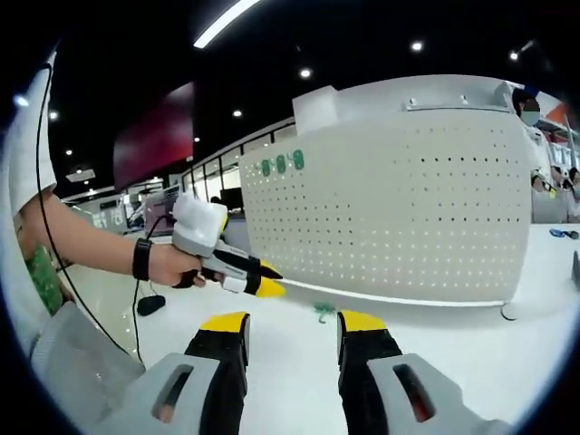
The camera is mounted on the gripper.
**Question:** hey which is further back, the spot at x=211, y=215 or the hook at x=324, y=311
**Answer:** In this photo, of the spot at x=211, y=215 and the hook at x=324, y=311, the more distant one is the hook at x=324, y=311.

